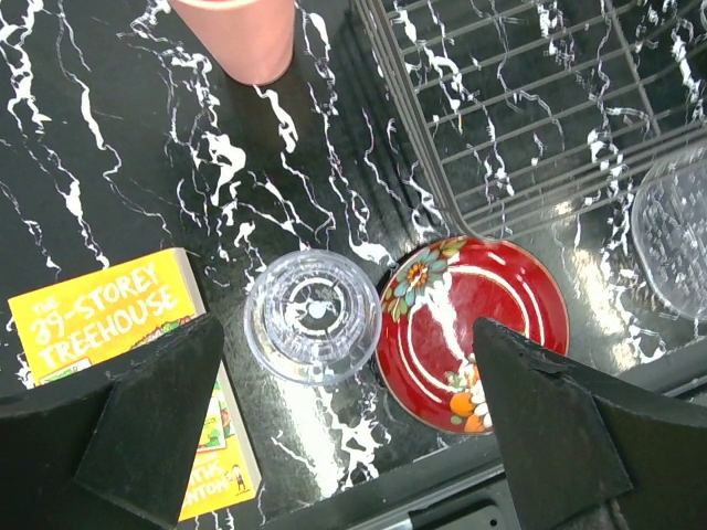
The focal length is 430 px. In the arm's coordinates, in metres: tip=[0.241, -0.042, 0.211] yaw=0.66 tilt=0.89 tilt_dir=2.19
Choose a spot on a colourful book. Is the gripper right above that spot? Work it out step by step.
Colourful book: at (77, 322)
Spot straight below the gripper: (338, 299)
Offset right in the image ≈ -0.193 m
Offset up in the image ≈ -0.019 m
Image right, in the arm's axes = (cos(yaw), sin(yaw)) = (cos(0.66), sin(0.66)) = (0.790, 0.613)
Image up, in the arm's axes = (-sin(yaw), cos(yaw)) = (-0.613, 0.790)
Move = offset right × image right + offset up × image up = -0.193 × (0.790, 0.613) + (-0.019) × (-0.613, 0.790) = (-0.141, -0.133) m
Target = tip + move = (0.241, -0.042) + (-0.141, -0.133) = (0.100, -0.175) m
Length of the move = √((-0.141)² + (-0.133)²) = 0.194 m
Lined up (within 0.02 m)? 0.194 ≥ 0.02, so no
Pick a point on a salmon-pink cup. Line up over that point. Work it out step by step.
Salmon-pink cup: at (246, 33)
Spot straight below the gripper: (338, 299)
Offset right in the image ≈ -0.059 m
Offset up in the image ≈ 0.162 m
Image right, in the arm's axes = (cos(yaw), sin(yaw)) = (cos(0.66), sin(0.66)) = (0.790, 0.613)
Image up, in the arm's axes = (-sin(yaw), cos(yaw)) = (-0.613, 0.790)
Move = offset right × image right + offset up × image up = -0.059 × (0.790, 0.613) + 0.162 × (-0.613, 0.790) = (-0.146, 0.092) m
Target = tip + move = (0.241, -0.042) + (-0.146, 0.092) = (0.095, 0.050) m
Length of the move = √((-0.146)² + 0.092²) = 0.173 m
Lined up already (within 0.02 m)? 0.173 ≥ 0.02, so no
